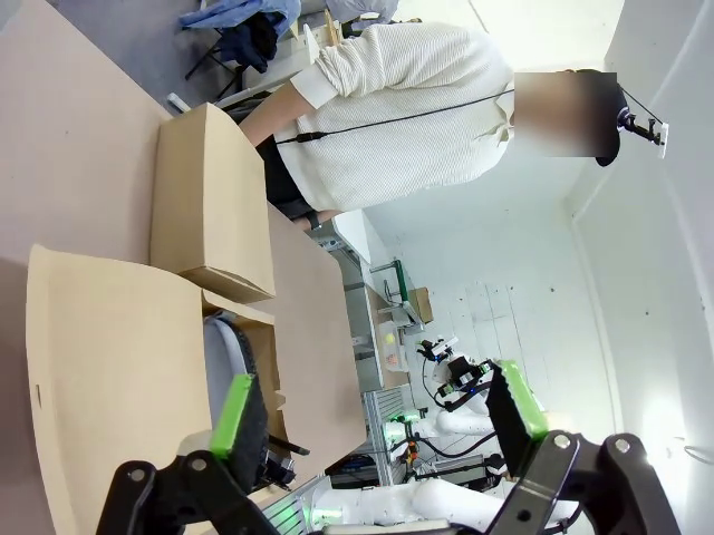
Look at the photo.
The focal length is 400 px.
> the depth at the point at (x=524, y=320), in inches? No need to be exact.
138 in.
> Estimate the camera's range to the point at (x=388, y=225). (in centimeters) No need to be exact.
395 cm.
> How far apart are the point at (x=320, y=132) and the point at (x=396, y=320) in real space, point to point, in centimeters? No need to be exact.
218 cm.
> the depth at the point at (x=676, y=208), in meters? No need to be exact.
2.08 m.
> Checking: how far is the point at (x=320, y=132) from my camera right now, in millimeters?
789 mm.
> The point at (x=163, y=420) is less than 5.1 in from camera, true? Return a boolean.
False
